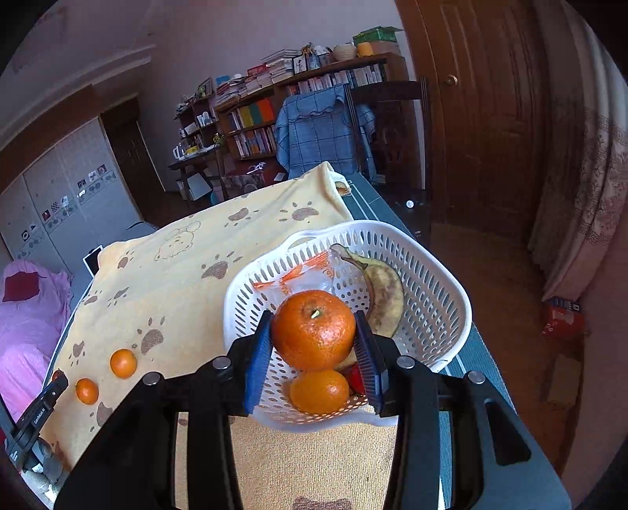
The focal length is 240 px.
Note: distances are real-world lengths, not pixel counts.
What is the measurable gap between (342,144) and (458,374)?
1212mm

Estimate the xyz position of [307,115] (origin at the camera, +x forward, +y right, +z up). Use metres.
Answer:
(1.166, -0.022, 0.777)

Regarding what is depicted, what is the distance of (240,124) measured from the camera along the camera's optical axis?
1.85 m

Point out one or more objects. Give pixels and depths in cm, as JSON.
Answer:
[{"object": "plastic bag", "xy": [314, 270], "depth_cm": 22.4}, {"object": "basket", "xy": [431, 313], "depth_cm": 17.2}, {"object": "large orange", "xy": [314, 330], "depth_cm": 9.8}, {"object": "spotted banana", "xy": [387, 292], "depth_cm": 19.5}]

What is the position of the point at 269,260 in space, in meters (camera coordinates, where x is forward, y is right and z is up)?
(0.228, -0.040, -0.003)

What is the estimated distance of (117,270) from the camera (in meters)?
0.45

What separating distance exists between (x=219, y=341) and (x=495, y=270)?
1337 millimetres

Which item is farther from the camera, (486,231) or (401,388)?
(486,231)

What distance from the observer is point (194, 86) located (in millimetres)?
2095

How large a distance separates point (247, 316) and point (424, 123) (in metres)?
1.08

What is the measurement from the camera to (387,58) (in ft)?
2.75

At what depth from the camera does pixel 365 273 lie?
0.21 metres

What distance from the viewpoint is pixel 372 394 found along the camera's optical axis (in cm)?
7.1

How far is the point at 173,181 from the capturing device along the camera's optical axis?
404.0cm

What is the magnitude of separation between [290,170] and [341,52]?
802mm

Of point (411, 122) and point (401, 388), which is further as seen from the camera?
point (411, 122)

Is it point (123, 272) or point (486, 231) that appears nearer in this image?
point (123, 272)

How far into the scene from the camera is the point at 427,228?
0.82 m
